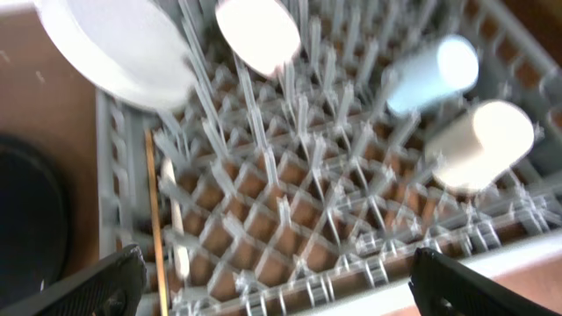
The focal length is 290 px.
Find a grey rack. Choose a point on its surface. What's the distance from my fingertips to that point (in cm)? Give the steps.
Where the fingertips would meet: at (277, 262), depth ≈ 9.5 cm
Grey rack: at (313, 201), depth ≈ 34.3 cm
Forward = object depth - fingertip depth = 34.3 - 9.5 = 24.8 cm
Right of the fingertips ≈ 4.2 cm
Down from the fingertips ≈ 1.8 cm
Distance = √(forward² + right² + down²) = √(24.8² + 4.2² + 1.8²) = 25.2 cm
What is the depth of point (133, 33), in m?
0.324
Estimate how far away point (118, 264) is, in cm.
7.9
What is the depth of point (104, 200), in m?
0.266
